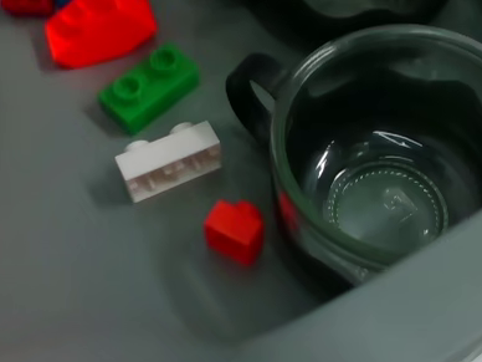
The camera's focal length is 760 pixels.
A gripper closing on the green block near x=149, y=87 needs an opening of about 2 cm.
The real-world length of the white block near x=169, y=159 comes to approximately 3 cm.
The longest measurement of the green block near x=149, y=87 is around 3 cm.
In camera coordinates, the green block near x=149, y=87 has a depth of 25 cm.
